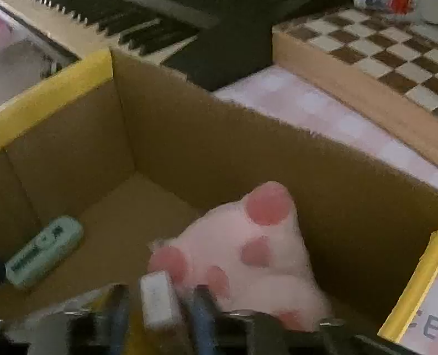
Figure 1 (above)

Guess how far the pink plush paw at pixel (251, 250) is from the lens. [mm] Approx. 195 mm
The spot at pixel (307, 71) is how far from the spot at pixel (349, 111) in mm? Approx. 65 mm
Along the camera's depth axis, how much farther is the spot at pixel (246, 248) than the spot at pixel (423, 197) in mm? Approx. 35 mm
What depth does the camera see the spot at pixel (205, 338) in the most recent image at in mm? Approx. 96 mm
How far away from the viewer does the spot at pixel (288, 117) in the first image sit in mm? Approx. 387 mm
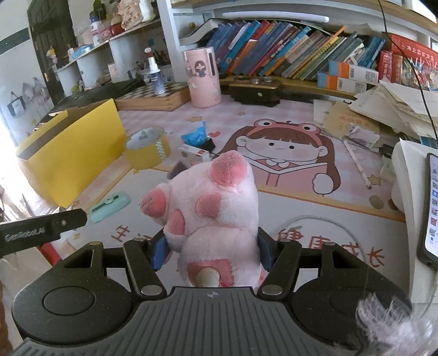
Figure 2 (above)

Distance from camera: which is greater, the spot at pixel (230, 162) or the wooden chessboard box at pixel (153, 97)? The wooden chessboard box at pixel (153, 97)
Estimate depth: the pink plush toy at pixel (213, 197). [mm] Approx. 109 mm
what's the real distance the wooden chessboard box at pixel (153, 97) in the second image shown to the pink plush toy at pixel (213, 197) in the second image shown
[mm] Approx. 530 mm
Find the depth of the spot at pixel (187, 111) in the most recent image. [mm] Approx. 522 mm
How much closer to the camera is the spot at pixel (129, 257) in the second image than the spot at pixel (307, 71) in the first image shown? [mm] 343 mm
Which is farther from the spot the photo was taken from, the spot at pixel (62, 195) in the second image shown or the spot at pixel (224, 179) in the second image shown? The spot at pixel (62, 195) in the second image shown
